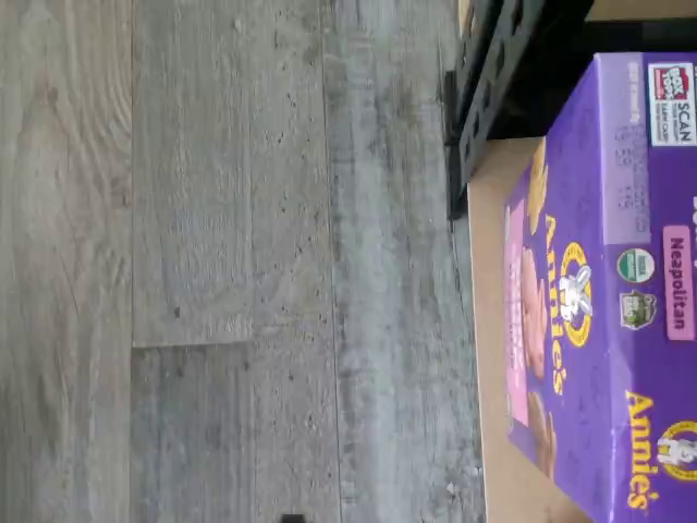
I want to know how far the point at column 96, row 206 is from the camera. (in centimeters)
47.3
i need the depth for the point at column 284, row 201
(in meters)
0.470
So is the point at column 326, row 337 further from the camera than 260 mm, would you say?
Yes.
